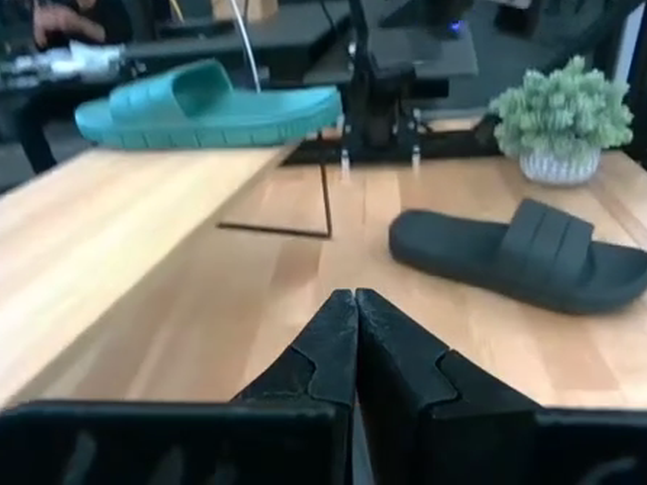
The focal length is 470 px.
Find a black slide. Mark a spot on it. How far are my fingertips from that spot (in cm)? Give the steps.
Where the fingertips would meet: at (355, 311), depth ~ 11.0 cm
Black slide: at (531, 259), depth ~ 40.5 cm
Forward = object depth - fingertip depth = 40.5 - 11.0 = 29.5 cm
Right of the fingertips ~ 18.0 cm
Down from the fingertips ~ 0.7 cm
Total distance = sqrt(forward**2 + right**2 + down**2) = sqrt(29.5**2 + 18.0**2 + 0.7**2) = 34.6 cm
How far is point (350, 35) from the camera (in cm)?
111.7
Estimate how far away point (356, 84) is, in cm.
67.5
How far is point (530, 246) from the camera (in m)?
0.407
